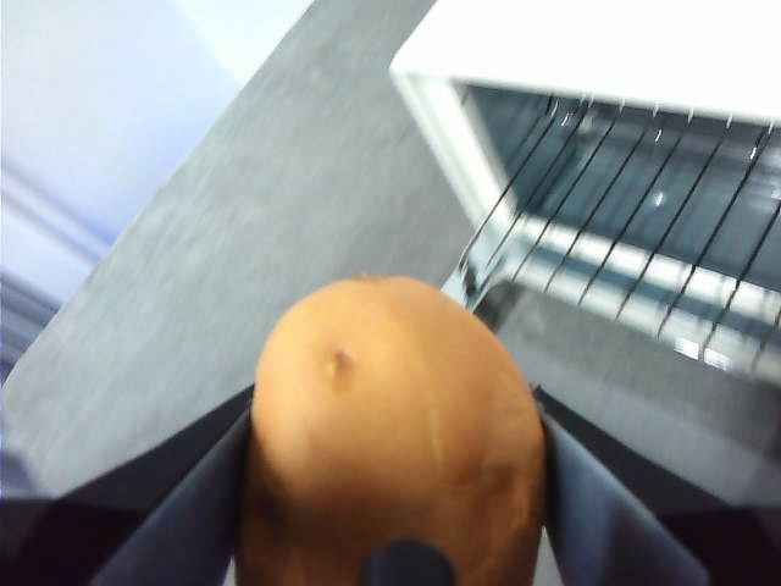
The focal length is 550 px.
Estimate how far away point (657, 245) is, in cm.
36.9
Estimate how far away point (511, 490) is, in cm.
9.4
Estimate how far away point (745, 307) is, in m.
0.32
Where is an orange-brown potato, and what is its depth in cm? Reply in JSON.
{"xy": [397, 427], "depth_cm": 8.7}
